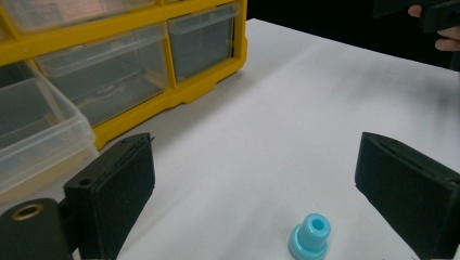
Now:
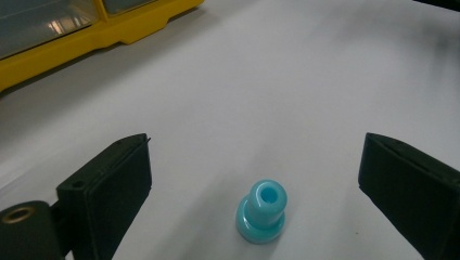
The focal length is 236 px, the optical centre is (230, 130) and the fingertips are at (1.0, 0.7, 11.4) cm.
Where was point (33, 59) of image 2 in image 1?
[125, 119]
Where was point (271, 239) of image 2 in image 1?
out of view
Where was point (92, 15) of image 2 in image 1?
[164, 84]
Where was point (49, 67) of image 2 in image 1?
[133, 124]
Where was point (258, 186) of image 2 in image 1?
[309, 217]
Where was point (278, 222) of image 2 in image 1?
[322, 247]
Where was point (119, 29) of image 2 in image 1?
[184, 93]
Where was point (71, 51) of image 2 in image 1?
[148, 112]
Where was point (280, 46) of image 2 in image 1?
[306, 102]
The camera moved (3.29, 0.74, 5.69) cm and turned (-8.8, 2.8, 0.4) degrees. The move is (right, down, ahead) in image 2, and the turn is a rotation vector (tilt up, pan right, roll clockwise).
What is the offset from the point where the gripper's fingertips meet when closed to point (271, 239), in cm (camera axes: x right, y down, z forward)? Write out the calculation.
Same point in image 1: out of view, so can't triangulate
Depth by eye ≈ 12.7 cm
Right of the camera = (x − centre x) × depth ÷ focal length = (271 − 230) × 12.7 ÷ 236 = 2.2 cm
Down from the camera = (y − centre y) × depth ÷ focal length = (239 − 130) × 12.7 ÷ 236 = 5.9 cm
From the fingertips = (right, down, depth) − fingertips = (2.2, 5.9, 12.7) − (1.0, 0.7, 11.4) = (1.2, 5.2, 1.3) cm
Would the fingertips close on that exact spot? no
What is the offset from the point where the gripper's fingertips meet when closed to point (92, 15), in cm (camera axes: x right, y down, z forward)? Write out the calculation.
Same point in image 1: (164, 84)
Lens distortion: small
Without the rotation = (164, 84) rotated by (8.8, -2.8, -0.4) degrees = (148, 44)
Disparity in x = 148 − 92 = 56 px
Pixels from centre = 148 − 230 = -82 px
Depth = (focal length × move right − pixels from centre × move ahead) ÷ disparity = (236 × 3.29 − (-82) × 5.69) ÷ 56 = (776.44 − (-466.58)) ÷ 56 = 1243.02 ÷ 56 = 22.2 cm
Right of the camera ≈ -13.1 cm
Down from the camera ≈ -10.9 cm
From the fingertips = (right, down, depth) − fingertips = (-13.1, -10.9, 22.2) − (1.0, 0.7, 11.4) = (-14.1, -11.6, 10.8) cm
Would the fingertips close on that exact spot? no
